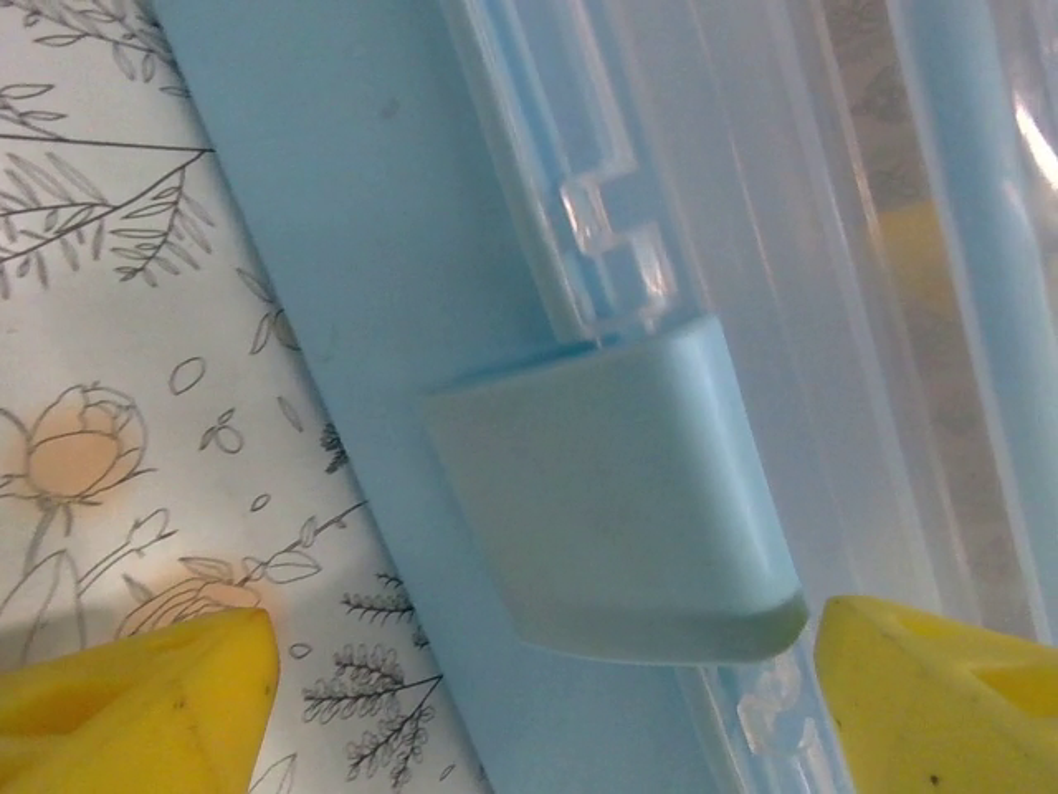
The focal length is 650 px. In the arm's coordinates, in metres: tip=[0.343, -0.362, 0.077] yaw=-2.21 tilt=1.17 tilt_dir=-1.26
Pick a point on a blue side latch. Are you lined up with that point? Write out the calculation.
Blue side latch: at (614, 497)
Going straight down, the gripper lands at: (313, 642)
Error right in the image ~ 0.005 m
Error up in the image ~ 0.020 m
Image right, in the arm's axes = (cos(yaw), sin(yaw)) = (cos(-2.21), sin(-2.21)) = (-0.597, -0.803)
Image up, in the arm's axes = (-sin(yaw), cos(yaw)) = (0.803, -0.597)
Move = error right * image right + error up * image up = 0.005 * (-0.597, -0.803) + 0.020 * (0.803, -0.597) = (0.013, -0.016) m
Target = tip + move = (0.343, -0.362) + (0.013, -0.016) = (0.356, -0.378) m
Distance to move = sqrt(0.013**2 + (-0.016)**2) = 0.021 m
Lined up (within 0.02 m)? 0.021 >= 0.02, so no
